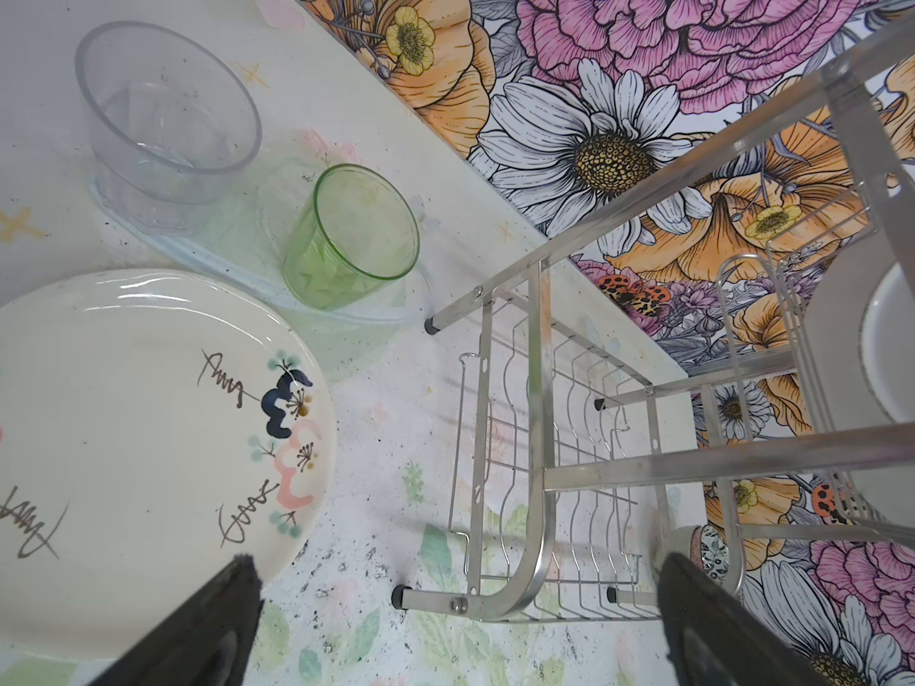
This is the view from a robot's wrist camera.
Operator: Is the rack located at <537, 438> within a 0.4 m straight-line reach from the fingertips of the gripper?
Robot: yes
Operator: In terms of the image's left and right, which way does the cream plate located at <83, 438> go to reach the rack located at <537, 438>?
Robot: right
